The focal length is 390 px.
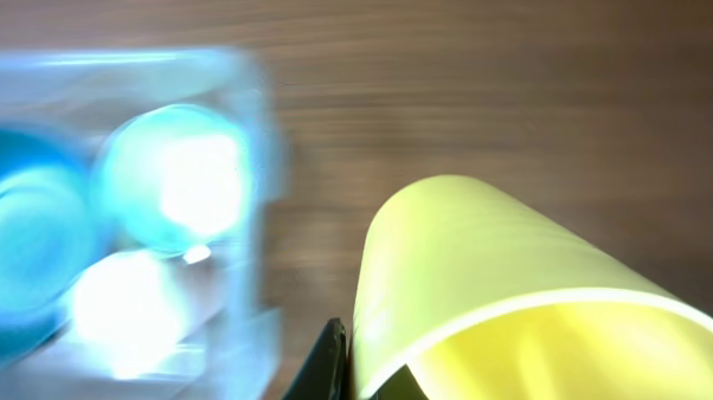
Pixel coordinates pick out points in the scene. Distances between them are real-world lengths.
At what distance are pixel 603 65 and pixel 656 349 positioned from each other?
34.9 centimetres

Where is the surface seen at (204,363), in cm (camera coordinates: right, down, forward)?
(-14.3, 15.4, 36.3)

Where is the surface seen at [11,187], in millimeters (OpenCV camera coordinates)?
(-327, -12, 365)

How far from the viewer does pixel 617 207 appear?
338 millimetres

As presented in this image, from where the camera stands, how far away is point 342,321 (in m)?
0.354

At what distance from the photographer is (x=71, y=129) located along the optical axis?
1.303 feet

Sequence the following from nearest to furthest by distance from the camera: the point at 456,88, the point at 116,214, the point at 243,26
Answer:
the point at 116,214, the point at 456,88, the point at 243,26

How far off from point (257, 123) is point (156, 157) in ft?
0.319

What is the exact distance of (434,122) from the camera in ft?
1.187

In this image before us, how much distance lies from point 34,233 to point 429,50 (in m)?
0.414

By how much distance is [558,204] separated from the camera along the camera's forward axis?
1.127 ft

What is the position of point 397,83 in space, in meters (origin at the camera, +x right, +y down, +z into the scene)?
(0.040, -0.113, 0.369)

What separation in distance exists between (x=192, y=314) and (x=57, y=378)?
15.1 cm

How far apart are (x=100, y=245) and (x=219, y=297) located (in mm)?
119

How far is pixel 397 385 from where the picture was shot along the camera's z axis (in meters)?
0.062

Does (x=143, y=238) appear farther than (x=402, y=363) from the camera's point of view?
Yes

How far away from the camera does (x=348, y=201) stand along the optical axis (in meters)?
0.363

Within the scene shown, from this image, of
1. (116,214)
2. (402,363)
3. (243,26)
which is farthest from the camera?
(243,26)

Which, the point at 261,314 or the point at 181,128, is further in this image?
the point at 261,314

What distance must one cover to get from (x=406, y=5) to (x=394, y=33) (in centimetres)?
3.2

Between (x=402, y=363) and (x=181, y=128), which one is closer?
(x=402, y=363)

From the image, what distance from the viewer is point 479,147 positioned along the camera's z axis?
1.166 feet

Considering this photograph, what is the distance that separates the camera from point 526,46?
1.179ft
